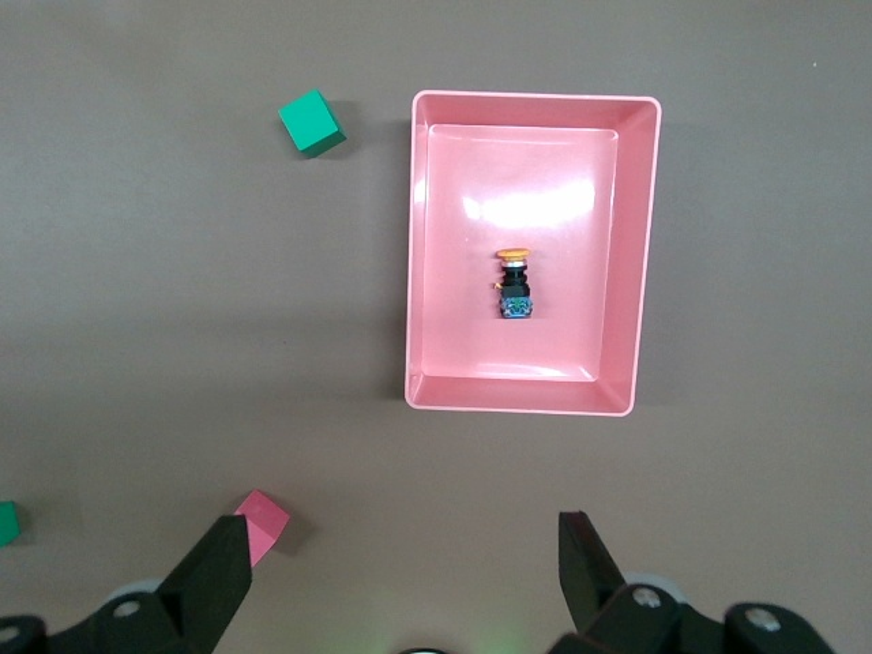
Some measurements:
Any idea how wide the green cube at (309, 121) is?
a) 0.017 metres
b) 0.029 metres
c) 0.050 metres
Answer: c
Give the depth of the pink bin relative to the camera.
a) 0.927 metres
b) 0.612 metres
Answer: b
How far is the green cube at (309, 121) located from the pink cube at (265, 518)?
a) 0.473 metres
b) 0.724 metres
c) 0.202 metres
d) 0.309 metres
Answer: a
